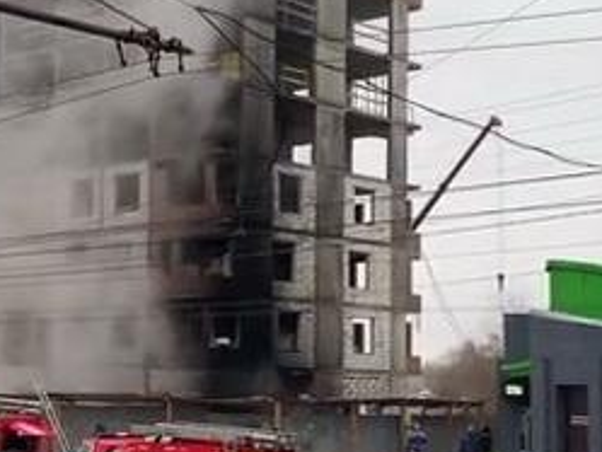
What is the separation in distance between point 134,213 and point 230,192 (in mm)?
3478

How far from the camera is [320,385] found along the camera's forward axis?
169 ft

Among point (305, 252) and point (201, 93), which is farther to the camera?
point (305, 252)

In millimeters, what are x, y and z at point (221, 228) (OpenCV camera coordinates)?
(-2530, 77, 46318)

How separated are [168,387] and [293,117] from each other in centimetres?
1183

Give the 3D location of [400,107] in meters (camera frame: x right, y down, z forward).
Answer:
(3.76, -4.54, 56.54)

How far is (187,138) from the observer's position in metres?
44.3

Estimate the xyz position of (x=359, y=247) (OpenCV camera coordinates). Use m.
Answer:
(2.11, 0.80, 54.26)

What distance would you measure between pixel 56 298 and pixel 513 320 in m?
14.0

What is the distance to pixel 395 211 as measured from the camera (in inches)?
2205

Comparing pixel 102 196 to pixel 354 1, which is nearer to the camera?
pixel 102 196

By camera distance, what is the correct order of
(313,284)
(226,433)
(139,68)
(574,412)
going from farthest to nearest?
(313,284) > (139,68) > (574,412) > (226,433)

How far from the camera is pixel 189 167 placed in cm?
4413

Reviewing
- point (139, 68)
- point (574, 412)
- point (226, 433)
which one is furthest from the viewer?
point (139, 68)

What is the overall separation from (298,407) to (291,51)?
17012 millimetres

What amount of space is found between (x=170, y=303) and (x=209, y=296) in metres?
1.52

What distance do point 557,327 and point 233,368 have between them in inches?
680

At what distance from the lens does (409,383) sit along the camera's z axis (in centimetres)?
5594

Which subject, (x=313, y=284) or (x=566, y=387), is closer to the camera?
(x=566, y=387)

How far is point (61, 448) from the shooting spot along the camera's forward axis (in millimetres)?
32152

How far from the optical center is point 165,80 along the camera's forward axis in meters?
42.0

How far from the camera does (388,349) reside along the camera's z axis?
54886 millimetres

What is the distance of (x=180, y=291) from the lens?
45111mm
